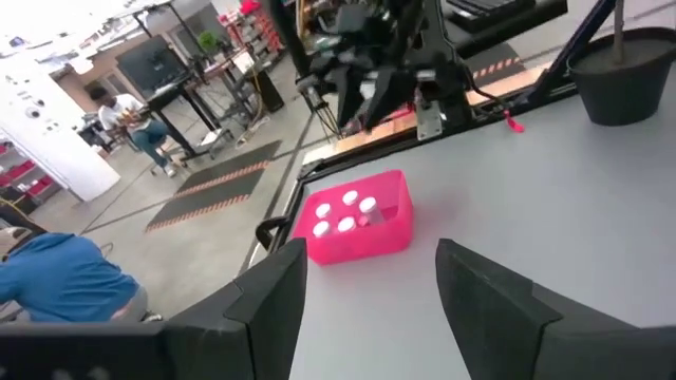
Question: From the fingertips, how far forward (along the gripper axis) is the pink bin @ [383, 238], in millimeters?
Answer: 350 millimeters

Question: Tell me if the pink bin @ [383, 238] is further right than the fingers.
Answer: yes

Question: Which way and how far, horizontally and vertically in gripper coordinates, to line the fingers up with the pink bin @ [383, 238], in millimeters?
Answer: right: 51 millimeters and down: 176 millimeters

